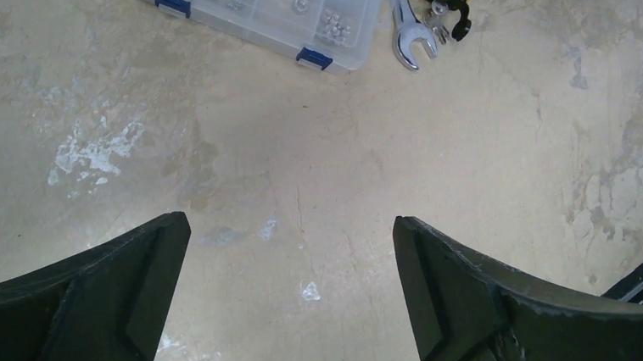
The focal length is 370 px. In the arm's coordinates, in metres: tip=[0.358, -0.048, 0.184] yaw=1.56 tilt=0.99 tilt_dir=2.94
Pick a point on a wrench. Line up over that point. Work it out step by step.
Wrench: pixel (411, 30)
Going straight down, the gripper lands at: (241, 215)
Offset right in the image: about 0.166 m
Offset up in the image: about 0.188 m
Image right, in the arm's axes = (cos(yaw), sin(yaw)) = (cos(1.56), sin(1.56)) = (0.011, 1.000)
Image up, in the arm's axes = (-sin(yaw), cos(yaw)) = (-1.000, 0.011)
Move = offset right * image right + offset up * image up = 0.166 * (0.011, 1.000) + 0.188 * (-1.000, 0.011) = (-0.186, 0.168) m
Goal = tip + move = (0.358, -0.048) + (-0.186, 0.168) = (0.172, 0.120) m
Length of the move = sqrt((-0.186)^2 + 0.168^2) = 0.251 m
Lined up before the move (within 0.02 m)? 0.251 >= 0.02, so no
